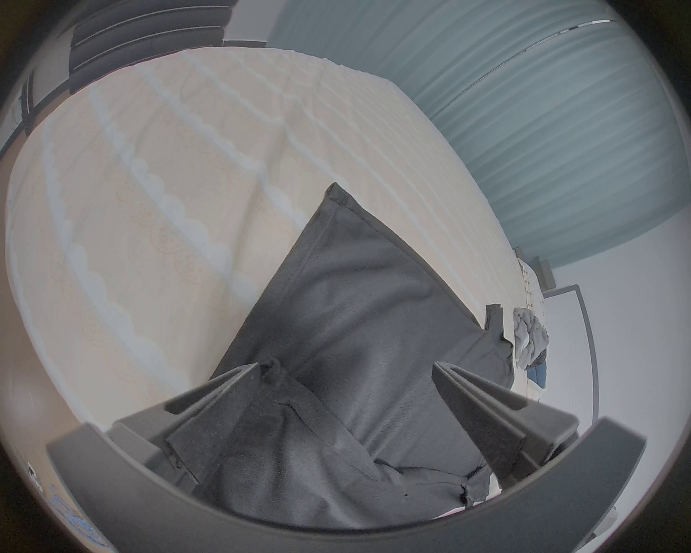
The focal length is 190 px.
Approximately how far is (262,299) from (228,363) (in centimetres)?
4.8

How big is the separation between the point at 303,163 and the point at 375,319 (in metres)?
0.178

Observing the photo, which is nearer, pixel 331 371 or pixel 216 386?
pixel 216 386

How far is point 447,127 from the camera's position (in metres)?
0.984

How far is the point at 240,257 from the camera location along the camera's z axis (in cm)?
12.3

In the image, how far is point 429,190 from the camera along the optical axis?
352 millimetres

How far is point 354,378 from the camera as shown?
142 millimetres

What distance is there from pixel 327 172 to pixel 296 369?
19.8 cm

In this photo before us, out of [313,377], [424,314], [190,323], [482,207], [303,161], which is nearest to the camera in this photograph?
[190,323]

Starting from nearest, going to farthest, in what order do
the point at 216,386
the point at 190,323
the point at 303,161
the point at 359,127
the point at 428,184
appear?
the point at 216,386 < the point at 190,323 < the point at 303,161 < the point at 359,127 < the point at 428,184

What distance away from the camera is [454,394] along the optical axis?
0.068 metres

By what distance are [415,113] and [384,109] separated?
0.392m

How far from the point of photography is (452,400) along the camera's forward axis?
0.068 meters

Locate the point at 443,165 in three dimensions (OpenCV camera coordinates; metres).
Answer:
(0.323, -0.364, 0.513)

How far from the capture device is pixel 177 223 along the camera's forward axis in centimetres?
10.1

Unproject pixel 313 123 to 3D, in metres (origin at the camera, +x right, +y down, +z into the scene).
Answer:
(-0.043, -0.213, 0.213)

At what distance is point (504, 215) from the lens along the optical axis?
1.186 meters

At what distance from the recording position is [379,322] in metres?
0.172

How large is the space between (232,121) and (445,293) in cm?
34.8

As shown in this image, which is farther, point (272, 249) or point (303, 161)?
point (303, 161)

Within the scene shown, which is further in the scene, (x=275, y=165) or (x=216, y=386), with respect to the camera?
(x=275, y=165)

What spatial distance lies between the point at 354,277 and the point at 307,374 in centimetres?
9.2

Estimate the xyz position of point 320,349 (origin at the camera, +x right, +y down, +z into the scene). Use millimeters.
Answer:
(-18, 55, 134)
